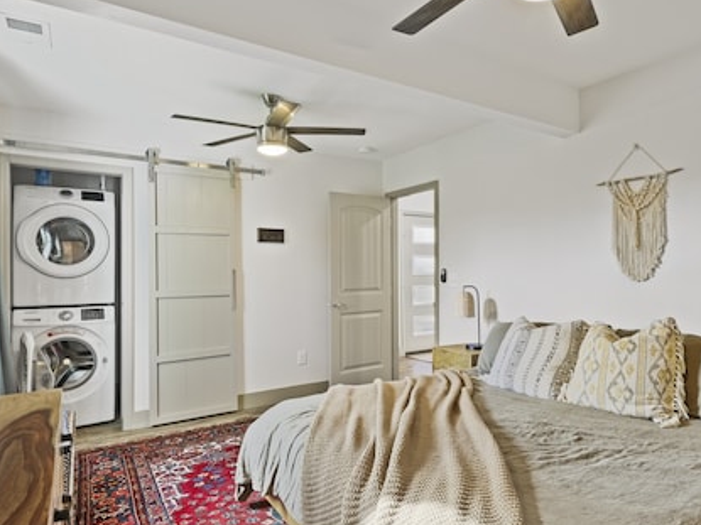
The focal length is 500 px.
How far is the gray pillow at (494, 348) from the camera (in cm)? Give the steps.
Edges: (503, 322), (478, 374)
Real size ≈ 37.3 cm
Apparent size = √((503 - 478)² + (374 - 322)²) = 58 px
Depth = focal length · real size / apparent size = 500 · 37.3 / 58 = 321.6 cm
